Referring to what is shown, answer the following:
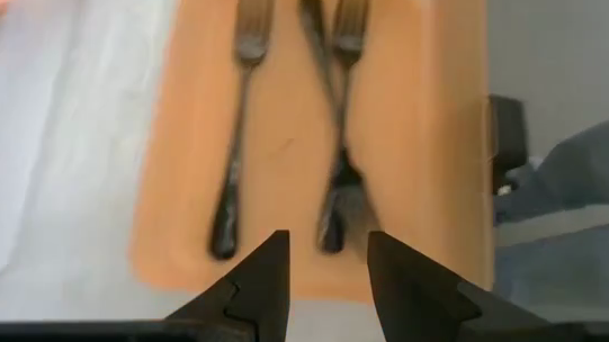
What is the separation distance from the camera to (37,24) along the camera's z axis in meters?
0.25

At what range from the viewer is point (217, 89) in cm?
25.8

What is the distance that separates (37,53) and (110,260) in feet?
0.48

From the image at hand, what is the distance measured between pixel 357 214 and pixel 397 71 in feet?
0.39

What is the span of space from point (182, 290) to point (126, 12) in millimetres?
197

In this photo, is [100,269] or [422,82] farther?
[422,82]

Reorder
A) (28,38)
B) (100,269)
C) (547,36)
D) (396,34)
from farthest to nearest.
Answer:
(547,36)
(396,34)
(28,38)
(100,269)

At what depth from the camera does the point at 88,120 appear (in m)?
0.24

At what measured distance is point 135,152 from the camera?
0.24 m

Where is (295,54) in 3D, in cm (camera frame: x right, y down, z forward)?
(-0.7, -8.6, 27.4)

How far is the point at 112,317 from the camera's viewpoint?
216mm

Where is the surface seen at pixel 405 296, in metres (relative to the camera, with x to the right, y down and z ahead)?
(0.022, 0.027, 0.077)

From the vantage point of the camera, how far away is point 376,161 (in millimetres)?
266

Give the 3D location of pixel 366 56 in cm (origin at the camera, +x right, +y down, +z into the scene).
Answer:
(4.8, -8.8, 28.4)

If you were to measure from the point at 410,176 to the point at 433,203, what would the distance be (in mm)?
26

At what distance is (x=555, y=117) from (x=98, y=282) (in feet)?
4.47

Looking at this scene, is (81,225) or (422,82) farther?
(422,82)

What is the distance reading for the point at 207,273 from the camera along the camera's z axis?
0.23 metres

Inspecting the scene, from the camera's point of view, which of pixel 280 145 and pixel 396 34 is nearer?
pixel 280 145

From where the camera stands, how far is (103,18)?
25.5 cm

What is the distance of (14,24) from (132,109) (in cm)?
9.8

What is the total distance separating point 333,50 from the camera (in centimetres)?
27.9

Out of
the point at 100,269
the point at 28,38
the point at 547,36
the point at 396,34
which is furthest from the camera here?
the point at 547,36
